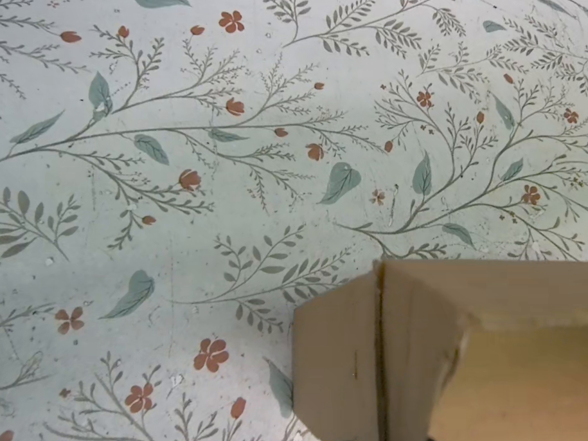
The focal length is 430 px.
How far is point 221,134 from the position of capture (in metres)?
0.276

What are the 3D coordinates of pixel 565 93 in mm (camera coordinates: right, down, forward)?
(233, -103, 332)

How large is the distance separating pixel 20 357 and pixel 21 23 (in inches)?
6.78

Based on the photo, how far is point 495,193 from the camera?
29.3 cm

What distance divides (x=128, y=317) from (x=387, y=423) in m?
0.179

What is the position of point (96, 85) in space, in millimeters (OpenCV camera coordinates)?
(-108, -72, 274)

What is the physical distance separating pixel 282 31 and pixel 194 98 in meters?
0.077

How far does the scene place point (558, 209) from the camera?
297 mm

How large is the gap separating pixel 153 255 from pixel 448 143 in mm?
203

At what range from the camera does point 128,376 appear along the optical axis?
0.233 m

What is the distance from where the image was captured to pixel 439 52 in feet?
1.056

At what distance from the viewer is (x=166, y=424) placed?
0.751 feet

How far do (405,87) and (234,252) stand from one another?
6.50 inches

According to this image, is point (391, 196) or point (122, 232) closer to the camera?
point (122, 232)

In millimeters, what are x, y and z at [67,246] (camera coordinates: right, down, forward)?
(-111, 12, 247)

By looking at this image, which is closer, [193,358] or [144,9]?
[193,358]

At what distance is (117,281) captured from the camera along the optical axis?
0.245 m

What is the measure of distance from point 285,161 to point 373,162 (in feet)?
0.191

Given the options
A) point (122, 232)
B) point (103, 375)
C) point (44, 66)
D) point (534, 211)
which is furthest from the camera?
point (534, 211)

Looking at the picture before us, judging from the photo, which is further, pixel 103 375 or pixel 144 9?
pixel 144 9

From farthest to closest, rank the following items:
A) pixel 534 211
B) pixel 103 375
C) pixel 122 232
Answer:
1. pixel 534 211
2. pixel 122 232
3. pixel 103 375

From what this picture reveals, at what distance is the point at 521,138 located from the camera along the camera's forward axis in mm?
311

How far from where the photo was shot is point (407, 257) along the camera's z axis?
269mm
